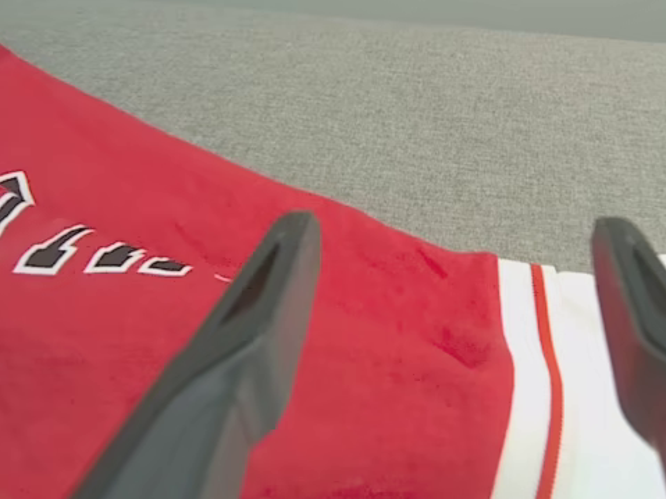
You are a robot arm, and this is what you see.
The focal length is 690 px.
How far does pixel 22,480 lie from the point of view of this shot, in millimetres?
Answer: 180mm.
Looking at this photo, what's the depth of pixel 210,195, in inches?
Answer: That's 9.7in.
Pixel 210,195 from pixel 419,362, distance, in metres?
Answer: Estimated: 0.105m.
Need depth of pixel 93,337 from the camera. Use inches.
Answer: About 7.7in.
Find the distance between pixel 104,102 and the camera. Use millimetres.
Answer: The camera is 311mm from pixel 104,102.
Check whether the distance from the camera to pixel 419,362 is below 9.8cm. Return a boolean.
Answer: false
